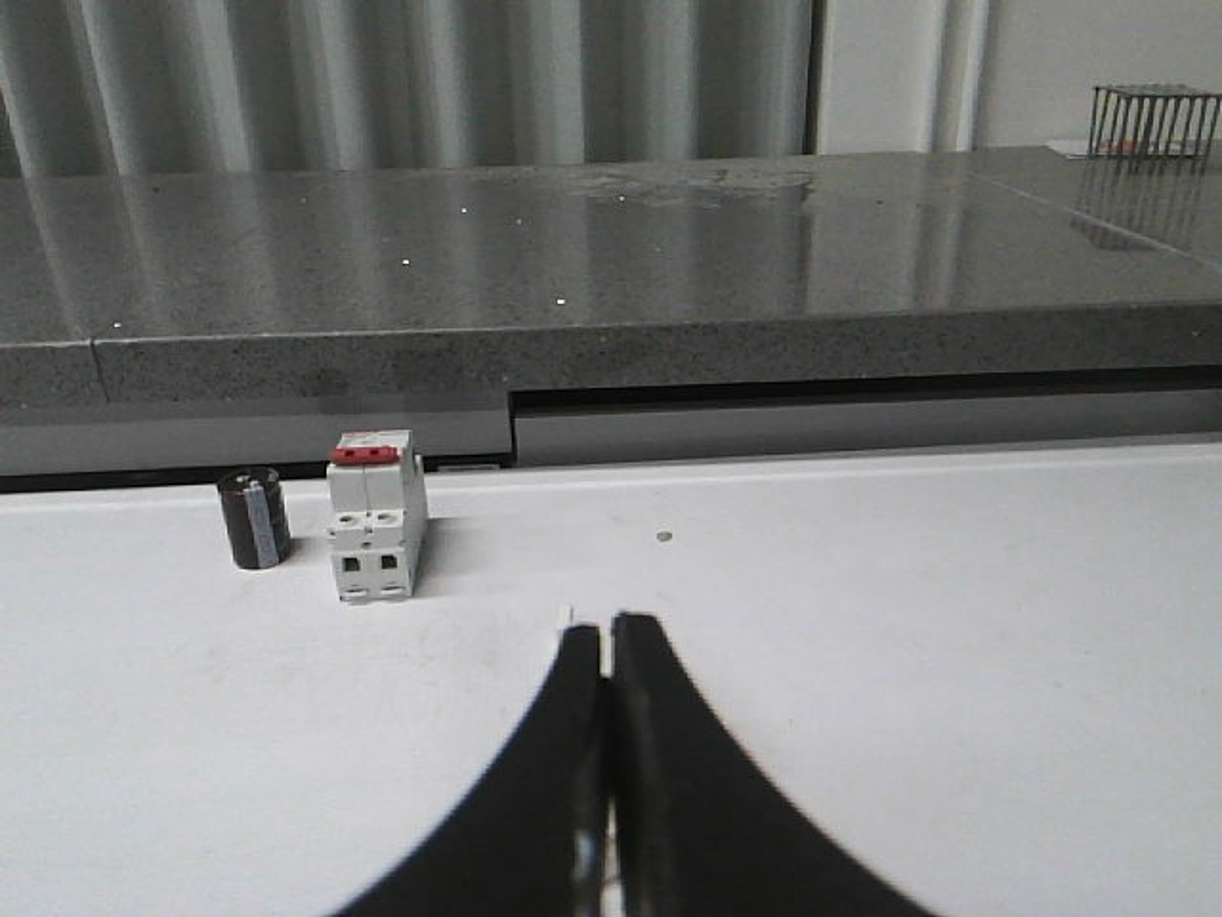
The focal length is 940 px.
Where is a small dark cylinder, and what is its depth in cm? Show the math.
Location: (252, 505)
Endpoints: (245, 469), (267, 566)
Size in the image = √((267 − 245)² + (566 − 469)²) = 99 px
Actual size ≈ 5.1 cm
Distance from the camera = focal length × actual size / size in the image = 940 × 5.1 / 99 = 48.4 cm
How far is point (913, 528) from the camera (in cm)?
51.3
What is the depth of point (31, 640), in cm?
44.2
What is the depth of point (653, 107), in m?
1.130
